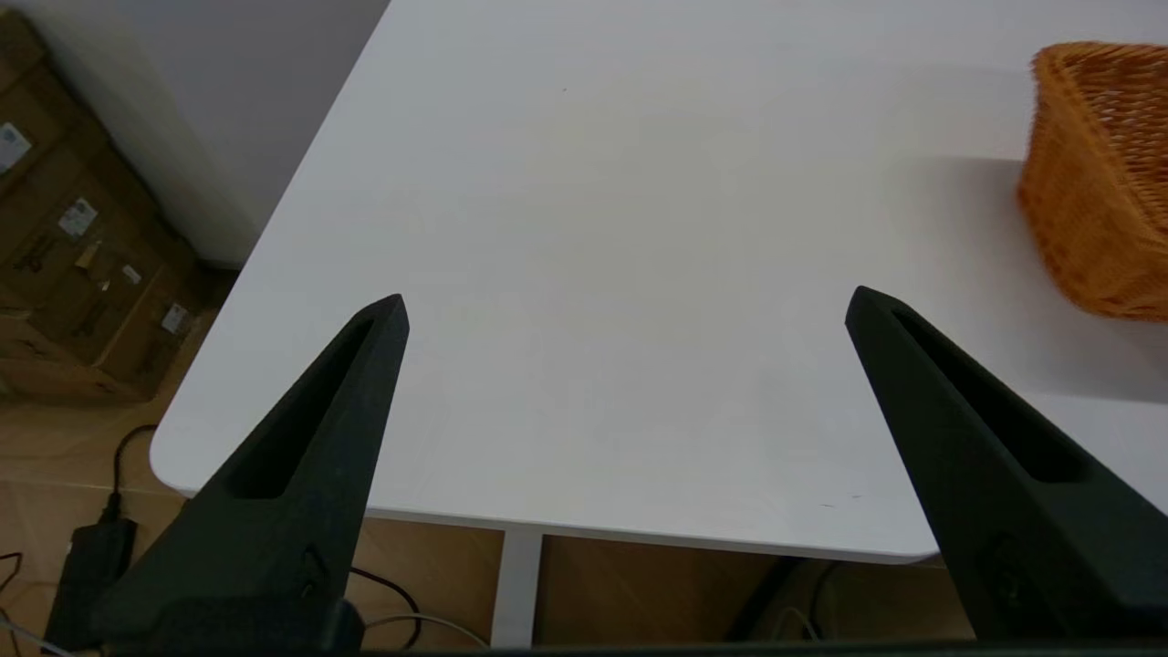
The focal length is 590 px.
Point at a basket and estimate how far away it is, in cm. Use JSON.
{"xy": [1100, 172], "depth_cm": 32.9}
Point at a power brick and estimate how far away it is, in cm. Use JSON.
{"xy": [87, 556], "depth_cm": 93.0}
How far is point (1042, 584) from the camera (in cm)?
7.2
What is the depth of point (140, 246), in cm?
100.7
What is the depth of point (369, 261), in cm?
38.5
